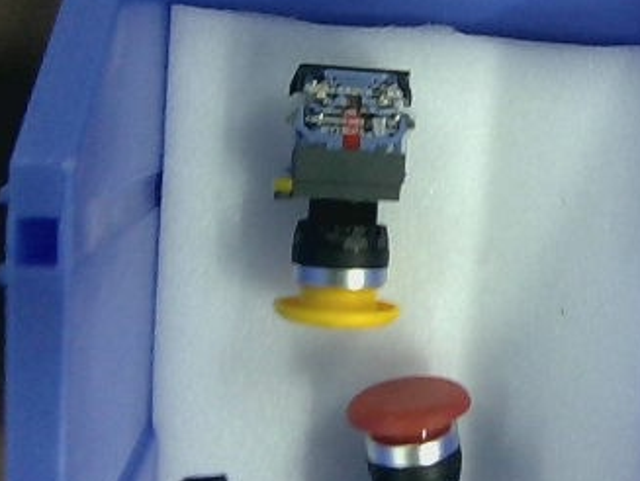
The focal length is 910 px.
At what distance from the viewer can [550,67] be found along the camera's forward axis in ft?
0.960

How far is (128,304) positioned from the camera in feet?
0.836

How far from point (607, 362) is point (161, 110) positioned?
0.560 ft

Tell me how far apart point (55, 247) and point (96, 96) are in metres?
0.034

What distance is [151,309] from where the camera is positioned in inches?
11.55

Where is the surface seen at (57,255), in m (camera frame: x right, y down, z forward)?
(-0.051, 0.003, 0.187)

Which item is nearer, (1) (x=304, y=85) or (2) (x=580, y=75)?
(1) (x=304, y=85)

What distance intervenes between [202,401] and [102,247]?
0.338ft

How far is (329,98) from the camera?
0.262 metres

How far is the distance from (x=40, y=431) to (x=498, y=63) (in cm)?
17.9

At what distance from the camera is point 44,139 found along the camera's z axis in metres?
0.187

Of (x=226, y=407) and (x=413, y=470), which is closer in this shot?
(x=413, y=470)

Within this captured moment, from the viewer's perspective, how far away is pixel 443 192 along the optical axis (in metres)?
0.299

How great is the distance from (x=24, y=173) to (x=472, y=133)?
157 millimetres

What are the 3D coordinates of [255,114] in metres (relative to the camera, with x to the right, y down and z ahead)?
(-0.020, -0.040, 0.292)

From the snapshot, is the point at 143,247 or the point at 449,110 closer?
the point at 143,247

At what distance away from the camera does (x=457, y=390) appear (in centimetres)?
29.3

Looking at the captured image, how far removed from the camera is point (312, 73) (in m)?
0.265

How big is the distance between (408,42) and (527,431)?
0.456 ft

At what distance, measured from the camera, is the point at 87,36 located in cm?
20.6

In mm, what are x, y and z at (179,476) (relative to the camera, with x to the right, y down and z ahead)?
(-45, 76, 310)
